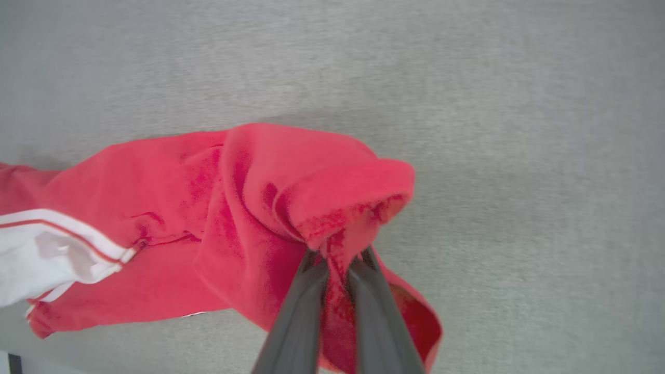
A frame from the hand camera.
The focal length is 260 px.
Q1. Work out how much farther point (173, 114) lies from the camera than point (542, 85) does.
A1. Estimated 42 mm.

Q2. For the log: distance between point (397, 145) and point (588, 163)?
A2. Roughly 117 mm in a straight line.

Q3. What depth would a depth sensor at the camera report for point (356, 82)?
A3. About 181 mm.

Q4. Could you estimate how far point (115, 70) is from the camera?
A4. Roughly 219 mm.

Q5. distance camera point (397, 145)
A5. I'd say 175 mm.

Q6. Please report the distance between the lens and point (588, 163).
A6. 154 mm from the camera.

